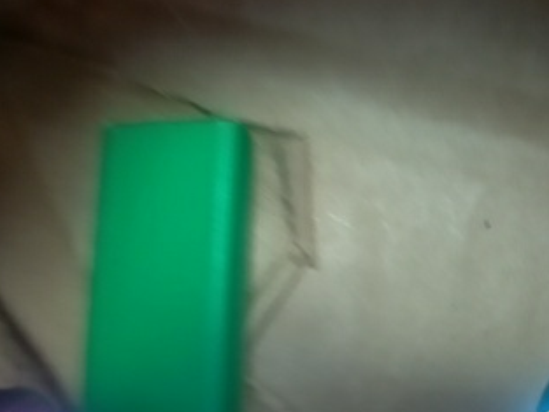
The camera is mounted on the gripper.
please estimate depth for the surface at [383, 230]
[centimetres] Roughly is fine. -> 13 centimetres
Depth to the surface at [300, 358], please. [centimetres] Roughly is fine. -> 12 centimetres
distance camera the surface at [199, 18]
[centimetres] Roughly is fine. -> 13 centimetres
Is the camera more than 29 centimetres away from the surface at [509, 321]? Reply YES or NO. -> NO
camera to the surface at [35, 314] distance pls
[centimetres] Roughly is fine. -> 12 centimetres
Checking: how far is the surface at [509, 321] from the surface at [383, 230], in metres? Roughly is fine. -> 0.03 metres
